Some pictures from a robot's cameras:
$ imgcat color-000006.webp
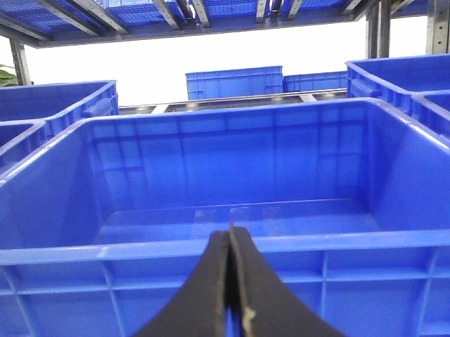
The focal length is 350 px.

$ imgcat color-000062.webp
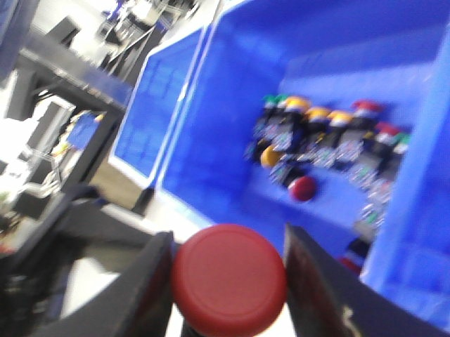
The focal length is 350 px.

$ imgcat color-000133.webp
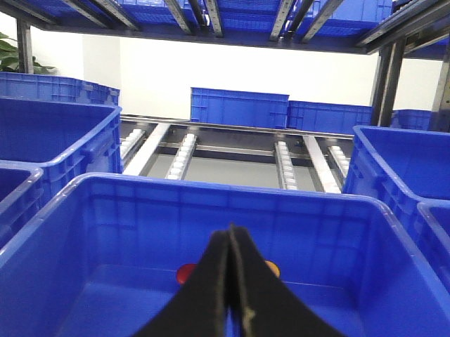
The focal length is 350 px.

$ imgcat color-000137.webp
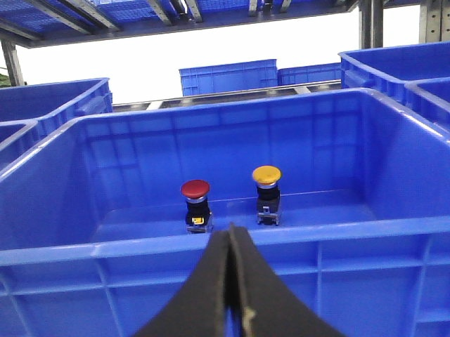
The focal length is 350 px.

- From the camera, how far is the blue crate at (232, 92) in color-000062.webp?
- Approximately 61.2 cm.
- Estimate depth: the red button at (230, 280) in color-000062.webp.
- That's 10.6 cm.
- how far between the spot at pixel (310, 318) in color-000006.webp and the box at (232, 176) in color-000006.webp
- Best guess: 47.0 cm.
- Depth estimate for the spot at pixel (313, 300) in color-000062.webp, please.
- Depth: 8.2 cm.
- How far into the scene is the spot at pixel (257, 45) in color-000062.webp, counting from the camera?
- Maybe 61.4 cm.
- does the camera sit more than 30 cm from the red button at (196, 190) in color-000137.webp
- yes
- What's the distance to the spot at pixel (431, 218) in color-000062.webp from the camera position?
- I'd estimate 22.0 cm.
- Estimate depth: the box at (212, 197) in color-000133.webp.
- It's roughly 49.0 cm from the lens.
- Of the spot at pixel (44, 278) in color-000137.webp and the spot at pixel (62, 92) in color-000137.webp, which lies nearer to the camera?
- Looks like the spot at pixel (44, 278) in color-000137.webp.
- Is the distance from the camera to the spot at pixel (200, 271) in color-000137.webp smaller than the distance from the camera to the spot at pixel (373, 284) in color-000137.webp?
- yes
